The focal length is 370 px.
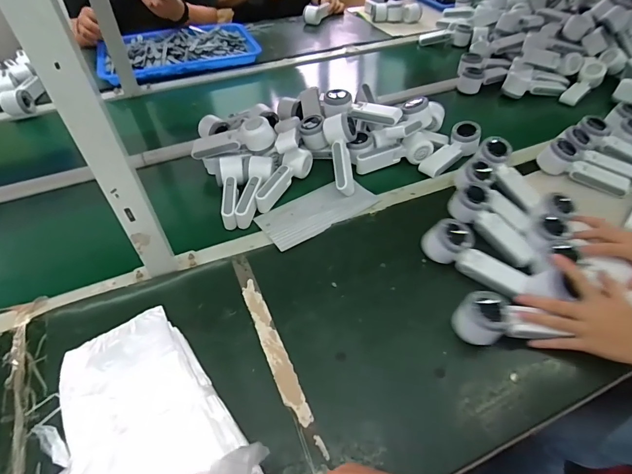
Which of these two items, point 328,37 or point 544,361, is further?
point 328,37

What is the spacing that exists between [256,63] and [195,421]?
1.043 meters

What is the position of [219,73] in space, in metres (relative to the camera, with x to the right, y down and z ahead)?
(-0.291, -0.493, 1.127)

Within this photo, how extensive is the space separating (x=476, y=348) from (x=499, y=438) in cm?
11.2

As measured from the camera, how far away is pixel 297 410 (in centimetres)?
46.2

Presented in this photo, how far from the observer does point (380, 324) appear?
1.781ft

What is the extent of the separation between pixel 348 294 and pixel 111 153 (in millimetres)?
368

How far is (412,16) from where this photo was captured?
1.390m

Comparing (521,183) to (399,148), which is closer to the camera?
(521,183)

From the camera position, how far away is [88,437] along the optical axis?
1.267 feet

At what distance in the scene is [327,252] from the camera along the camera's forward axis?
2.065 ft

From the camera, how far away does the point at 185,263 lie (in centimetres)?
62.1

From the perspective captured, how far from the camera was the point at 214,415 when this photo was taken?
42.6 centimetres

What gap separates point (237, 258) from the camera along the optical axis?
61.7 cm

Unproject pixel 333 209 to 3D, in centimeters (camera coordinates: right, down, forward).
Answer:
(3.3, -5.1, 70.1)

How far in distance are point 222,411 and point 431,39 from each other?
1.293 m

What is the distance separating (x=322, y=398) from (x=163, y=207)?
3.017 feet

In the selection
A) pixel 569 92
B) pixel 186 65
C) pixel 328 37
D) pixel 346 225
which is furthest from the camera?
pixel 328 37

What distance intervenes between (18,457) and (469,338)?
1.847 feet

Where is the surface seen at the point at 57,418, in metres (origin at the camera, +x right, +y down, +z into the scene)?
(-0.291, 0.204, 0.422)

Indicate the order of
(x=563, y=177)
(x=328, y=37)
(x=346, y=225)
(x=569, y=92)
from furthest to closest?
(x=328, y=37) → (x=569, y=92) → (x=563, y=177) → (x=346, y=225)

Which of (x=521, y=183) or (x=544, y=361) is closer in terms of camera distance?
(x=544, y=361)

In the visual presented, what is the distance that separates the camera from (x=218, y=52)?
1148 millimetres
